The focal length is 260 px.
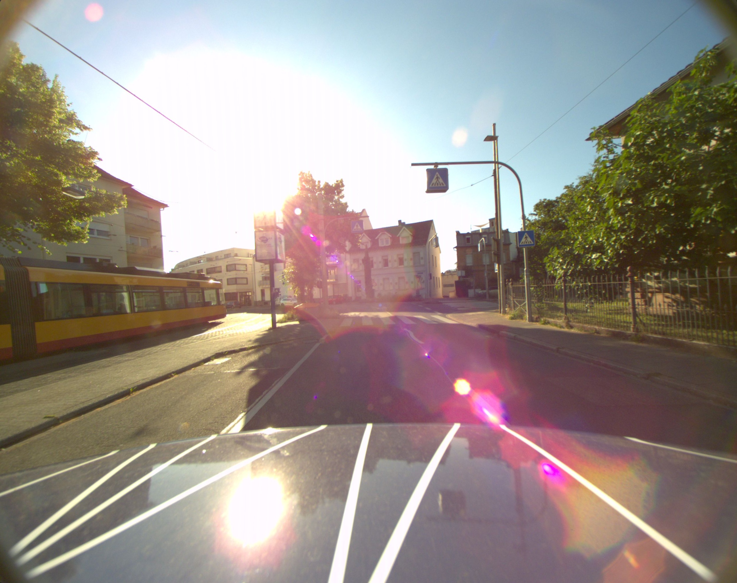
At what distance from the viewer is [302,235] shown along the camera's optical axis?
19.6 m

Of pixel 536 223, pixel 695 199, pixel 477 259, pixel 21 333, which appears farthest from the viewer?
pixel 477 259

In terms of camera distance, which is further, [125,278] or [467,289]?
[467,289]

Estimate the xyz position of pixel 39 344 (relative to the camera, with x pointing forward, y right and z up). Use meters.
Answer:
(8.06, -10.29, -1.54)

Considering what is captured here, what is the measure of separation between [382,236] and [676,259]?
3769 cm

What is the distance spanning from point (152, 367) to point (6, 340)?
4882 mm

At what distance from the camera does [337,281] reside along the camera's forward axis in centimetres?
4549

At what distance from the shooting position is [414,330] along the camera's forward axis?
10.7 meters

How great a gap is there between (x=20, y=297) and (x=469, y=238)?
4607 centimetres

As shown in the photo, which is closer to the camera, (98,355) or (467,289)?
(98,355)

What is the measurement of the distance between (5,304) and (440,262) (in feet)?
158

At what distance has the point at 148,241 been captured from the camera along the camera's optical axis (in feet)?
97.0

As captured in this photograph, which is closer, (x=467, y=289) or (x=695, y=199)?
(x=695, y=199)

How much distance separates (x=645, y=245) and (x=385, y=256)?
36.6 metres

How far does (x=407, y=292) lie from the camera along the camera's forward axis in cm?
4063

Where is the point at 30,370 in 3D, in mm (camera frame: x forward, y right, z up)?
(7018, -9197, -2051)

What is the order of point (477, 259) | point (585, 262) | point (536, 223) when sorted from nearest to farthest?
point (585, 262) → point (536, 223) → point (477, 259)

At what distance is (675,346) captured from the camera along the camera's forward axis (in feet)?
16.7

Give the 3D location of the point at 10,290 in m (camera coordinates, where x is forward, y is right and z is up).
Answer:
(7.54, -10.46, 0.10)

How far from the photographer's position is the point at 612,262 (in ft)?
21.0

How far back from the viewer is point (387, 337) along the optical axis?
936 cm

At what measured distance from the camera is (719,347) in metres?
4.90

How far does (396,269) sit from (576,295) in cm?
3345
